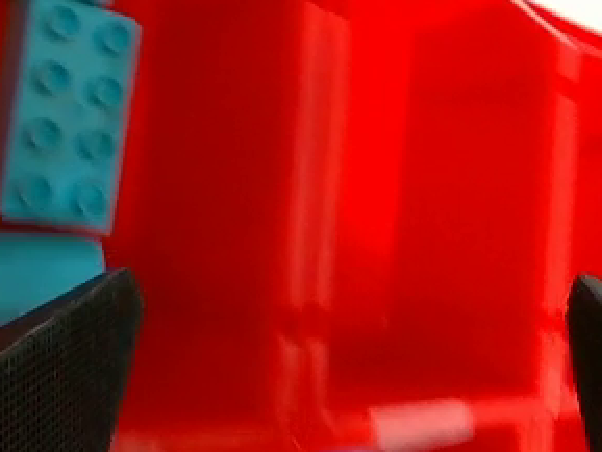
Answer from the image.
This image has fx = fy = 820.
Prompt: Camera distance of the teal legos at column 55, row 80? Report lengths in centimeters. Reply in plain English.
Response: The camera is separated from the teal legos at column 55, row 80 by 23.1 centimeters.

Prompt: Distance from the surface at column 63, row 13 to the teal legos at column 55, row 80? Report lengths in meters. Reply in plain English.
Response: Taking depth into account, the teal legos at column 55, row 80 and the surface at column 63, row 13 are 0.019 meters apart.

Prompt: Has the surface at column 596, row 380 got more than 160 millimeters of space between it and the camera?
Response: Nope

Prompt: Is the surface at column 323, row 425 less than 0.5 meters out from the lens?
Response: Yep

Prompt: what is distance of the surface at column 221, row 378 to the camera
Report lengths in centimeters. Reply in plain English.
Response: The surface at column 221, row 378 appears at a camera distance of 22.4 centimeters.

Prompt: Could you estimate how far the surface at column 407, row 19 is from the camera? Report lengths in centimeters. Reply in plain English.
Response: The depth of the surface at column 407, row 19 is 33.7 centimeters.

